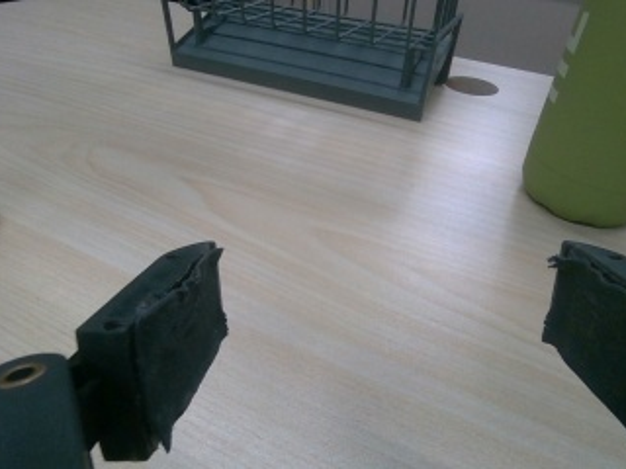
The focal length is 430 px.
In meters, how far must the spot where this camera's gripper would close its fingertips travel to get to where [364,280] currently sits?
0.077

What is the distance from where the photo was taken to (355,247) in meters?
0.204

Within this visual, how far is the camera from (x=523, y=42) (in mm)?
1361

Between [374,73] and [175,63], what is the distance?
17.7cm

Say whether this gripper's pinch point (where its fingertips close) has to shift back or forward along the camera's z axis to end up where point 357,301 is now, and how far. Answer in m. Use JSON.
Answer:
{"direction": "forward", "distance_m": 0.065}

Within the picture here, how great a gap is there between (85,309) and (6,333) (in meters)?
0.025

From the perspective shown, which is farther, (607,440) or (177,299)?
(607,440)

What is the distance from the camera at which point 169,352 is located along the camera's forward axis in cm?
7.3

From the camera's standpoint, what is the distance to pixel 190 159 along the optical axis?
261 mm

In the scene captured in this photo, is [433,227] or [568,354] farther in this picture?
[433,227]

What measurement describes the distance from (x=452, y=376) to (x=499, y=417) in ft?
0.066

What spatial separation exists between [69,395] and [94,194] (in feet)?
0.645

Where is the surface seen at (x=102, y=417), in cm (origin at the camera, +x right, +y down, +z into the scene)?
(-3.2, 2.8, 6.7)

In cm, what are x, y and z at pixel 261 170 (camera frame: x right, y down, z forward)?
(-3.0, -3.7, 25.4)

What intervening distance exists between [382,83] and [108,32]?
0.313 meters

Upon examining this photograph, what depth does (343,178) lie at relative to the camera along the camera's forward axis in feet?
0.822

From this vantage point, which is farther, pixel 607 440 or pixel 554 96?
pixel 554 96

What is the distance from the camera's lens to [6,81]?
1.116ft

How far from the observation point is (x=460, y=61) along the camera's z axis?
1.448ft

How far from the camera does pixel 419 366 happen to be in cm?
15.3

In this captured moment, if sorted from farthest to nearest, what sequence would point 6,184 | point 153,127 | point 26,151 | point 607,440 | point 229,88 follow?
1. point 229,88
2. point 153,127
3. point 26,151
4. point 6,184
5. point 607,440

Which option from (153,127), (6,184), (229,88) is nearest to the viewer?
(6,184)

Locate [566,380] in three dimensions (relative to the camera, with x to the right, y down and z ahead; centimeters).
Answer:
(9.3, 5.4, 14.9)

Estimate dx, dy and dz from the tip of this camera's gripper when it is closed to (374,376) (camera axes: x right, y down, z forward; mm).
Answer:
(5, 44, 39)

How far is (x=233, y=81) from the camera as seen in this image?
363 millimetres

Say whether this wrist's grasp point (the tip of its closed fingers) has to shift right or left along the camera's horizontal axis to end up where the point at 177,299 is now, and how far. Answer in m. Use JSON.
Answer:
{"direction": "left", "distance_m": 0.041}
